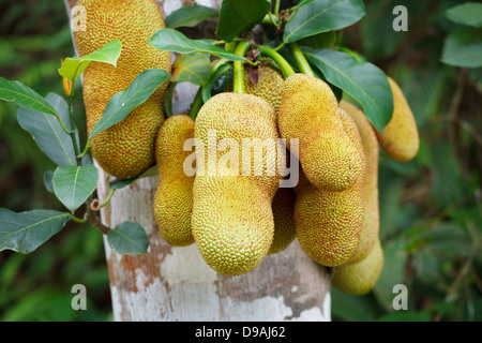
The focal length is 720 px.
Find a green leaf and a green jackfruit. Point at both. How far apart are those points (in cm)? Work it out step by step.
Green leaf: pixel (189, 45), depth ≈ 110.4 cm
Green jackfruit: pixel (232, 190), depth ≈ 100.6 cm
Offset across the image ≈ 22.9 cm
Depth offset = 110.4 - 100.6 = 9.8 cm
Total distance = sqrt(offset across the image^2 + depth offset^2) = sqrt(22.9^2 + 9.8^2) = 24.9 cm
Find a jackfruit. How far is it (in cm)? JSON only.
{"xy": [282, 194], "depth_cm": 114.7}
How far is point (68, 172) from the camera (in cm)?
109.9
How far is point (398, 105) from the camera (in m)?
1.390
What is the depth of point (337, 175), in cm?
100.7
